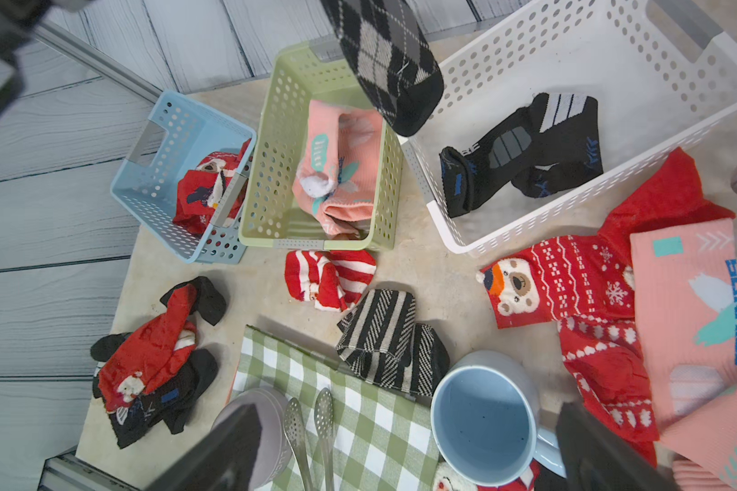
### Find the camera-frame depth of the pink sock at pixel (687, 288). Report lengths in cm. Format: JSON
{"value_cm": 27.1}

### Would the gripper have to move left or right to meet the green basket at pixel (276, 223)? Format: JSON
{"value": "left"}

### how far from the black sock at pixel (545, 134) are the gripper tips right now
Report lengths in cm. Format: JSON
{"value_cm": 33.7}

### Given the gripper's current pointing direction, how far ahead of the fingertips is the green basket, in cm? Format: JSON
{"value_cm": 36.3}

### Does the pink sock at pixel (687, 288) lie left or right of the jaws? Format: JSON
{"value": "right"}

